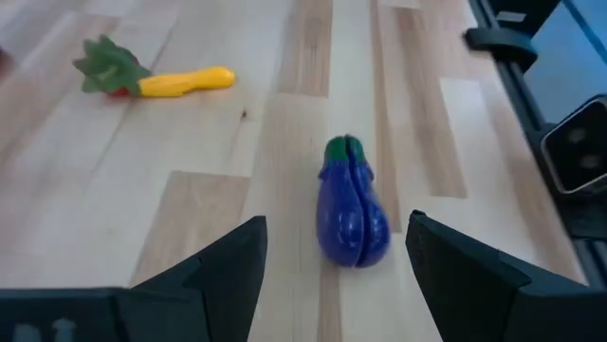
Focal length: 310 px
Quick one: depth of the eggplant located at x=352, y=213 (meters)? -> about 0.137 meters
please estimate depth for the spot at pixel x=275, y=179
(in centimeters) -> about 18.1 centimeters
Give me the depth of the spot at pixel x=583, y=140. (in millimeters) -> about 170 millimeters
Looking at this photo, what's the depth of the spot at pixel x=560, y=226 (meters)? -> about 0.178 meters
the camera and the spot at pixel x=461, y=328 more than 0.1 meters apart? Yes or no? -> no
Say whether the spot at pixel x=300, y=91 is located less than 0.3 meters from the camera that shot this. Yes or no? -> yes
